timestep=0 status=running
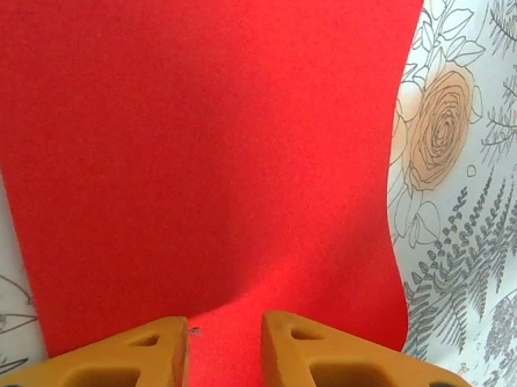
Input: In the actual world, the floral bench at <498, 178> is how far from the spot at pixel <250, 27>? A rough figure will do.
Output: It's about 16 centimetres.
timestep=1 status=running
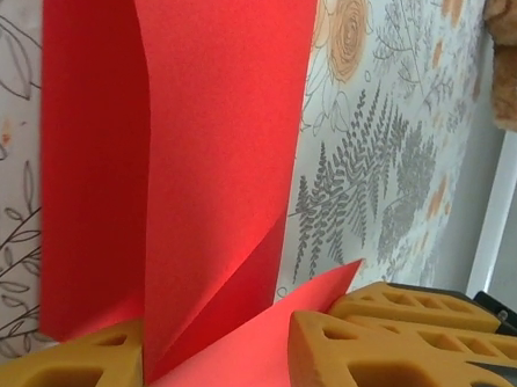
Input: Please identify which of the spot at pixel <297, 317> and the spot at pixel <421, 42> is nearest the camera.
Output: The spot at pixel <297, 317> is nearer the lens.
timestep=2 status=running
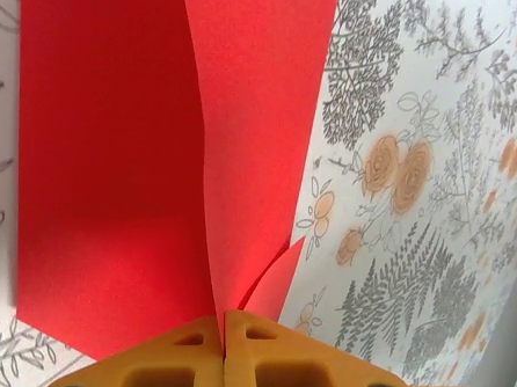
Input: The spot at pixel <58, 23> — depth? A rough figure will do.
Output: I'd say 8 centimetres.
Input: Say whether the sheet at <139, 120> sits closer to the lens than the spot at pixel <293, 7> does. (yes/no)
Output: Yes
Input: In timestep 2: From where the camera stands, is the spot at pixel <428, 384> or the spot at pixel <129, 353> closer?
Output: The spot at pixel <129, 353> is nearer.
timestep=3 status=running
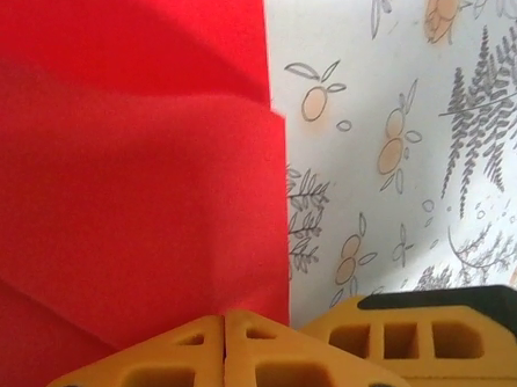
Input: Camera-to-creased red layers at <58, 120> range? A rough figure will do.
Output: Its depth is about 6 centimetres.
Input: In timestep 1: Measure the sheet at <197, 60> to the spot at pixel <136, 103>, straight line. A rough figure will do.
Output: 2 centimetres
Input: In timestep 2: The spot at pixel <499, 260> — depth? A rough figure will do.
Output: Approximately 50 centimetres.
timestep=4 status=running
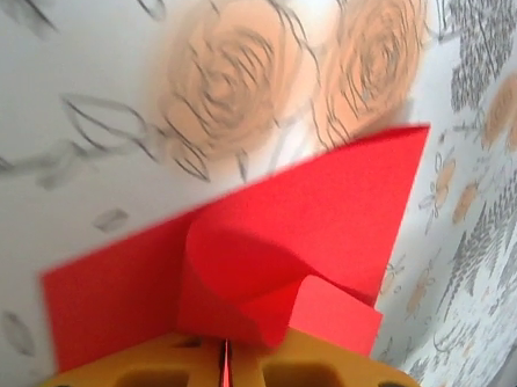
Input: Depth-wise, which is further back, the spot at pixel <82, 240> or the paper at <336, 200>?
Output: The paper at <336, 200> is the farther one.
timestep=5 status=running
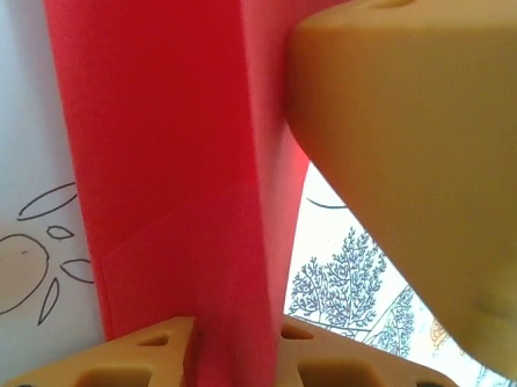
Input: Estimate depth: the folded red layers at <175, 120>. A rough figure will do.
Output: I'd estimate 7 centimetres.
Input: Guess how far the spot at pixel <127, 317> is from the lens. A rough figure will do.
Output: About 8 centimetres.
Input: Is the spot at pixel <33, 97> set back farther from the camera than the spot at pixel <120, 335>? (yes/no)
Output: No
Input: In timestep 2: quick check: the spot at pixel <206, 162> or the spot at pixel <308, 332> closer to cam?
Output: Pretty sure it's the spot at pixel <206, 162>.
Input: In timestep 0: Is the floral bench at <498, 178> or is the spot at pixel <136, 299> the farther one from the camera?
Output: The floral bench at <498, 178>.
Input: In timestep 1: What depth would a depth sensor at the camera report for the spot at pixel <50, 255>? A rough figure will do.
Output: The spot at pixel <50, 255> sits about 8 centimetres away.
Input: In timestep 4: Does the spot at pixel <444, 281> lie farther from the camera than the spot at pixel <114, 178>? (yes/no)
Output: Yes
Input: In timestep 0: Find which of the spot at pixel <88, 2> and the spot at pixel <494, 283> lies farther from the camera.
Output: Probably the spot at pixel <494, 283>.
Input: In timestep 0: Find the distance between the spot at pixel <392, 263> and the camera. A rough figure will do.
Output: The camera is 15 centimetres from the spot at pixel <392, 263>.
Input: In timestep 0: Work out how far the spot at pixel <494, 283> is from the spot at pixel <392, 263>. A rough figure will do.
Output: It comes to 12 centimetres.
